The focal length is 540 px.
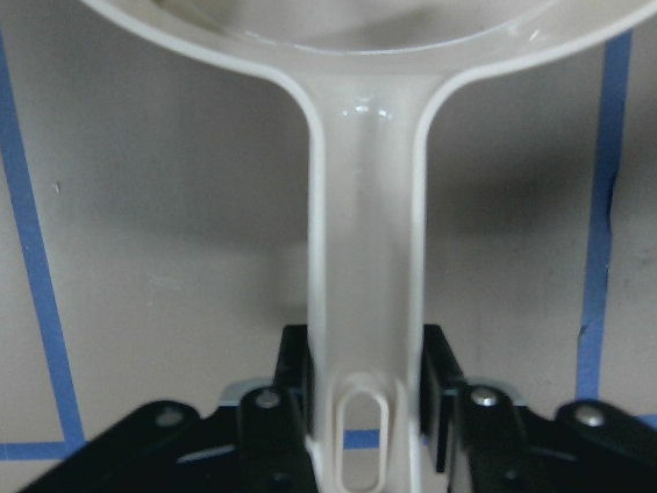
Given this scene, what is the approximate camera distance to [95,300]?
0.771 ft

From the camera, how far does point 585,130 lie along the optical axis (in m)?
0.223

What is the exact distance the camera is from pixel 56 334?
9.38 inches

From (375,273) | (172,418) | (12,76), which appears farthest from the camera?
(12,76)

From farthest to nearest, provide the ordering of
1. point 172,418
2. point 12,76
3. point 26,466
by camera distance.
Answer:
1. point 26,466
2. point 12,76
3. point 172,418

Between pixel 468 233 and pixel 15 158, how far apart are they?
0.194 meters

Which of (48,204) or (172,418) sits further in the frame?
(48,204)

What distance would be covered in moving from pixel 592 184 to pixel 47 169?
9.04 inches

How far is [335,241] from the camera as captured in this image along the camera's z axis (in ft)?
0.504

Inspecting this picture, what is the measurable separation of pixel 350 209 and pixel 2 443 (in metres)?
0.211

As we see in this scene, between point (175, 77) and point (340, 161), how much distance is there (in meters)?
0.104

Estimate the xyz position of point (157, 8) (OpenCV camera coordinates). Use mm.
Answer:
(-55, -77, 171)

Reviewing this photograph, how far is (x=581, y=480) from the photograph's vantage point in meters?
0.101

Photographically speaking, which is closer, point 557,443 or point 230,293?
point 557,443

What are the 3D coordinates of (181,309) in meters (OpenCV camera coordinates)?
(-0.064, 0.028, 0.235)

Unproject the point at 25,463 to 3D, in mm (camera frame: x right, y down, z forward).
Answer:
(-144, 103, 253)

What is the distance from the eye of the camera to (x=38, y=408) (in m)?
0.245

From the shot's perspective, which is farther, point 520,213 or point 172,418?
point 520,213

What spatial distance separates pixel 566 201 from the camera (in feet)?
0.749

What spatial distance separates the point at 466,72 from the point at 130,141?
0.141m

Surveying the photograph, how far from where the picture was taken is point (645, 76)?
8.61 inches

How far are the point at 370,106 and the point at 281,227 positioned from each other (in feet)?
0.290

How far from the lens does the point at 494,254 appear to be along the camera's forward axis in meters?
0.232
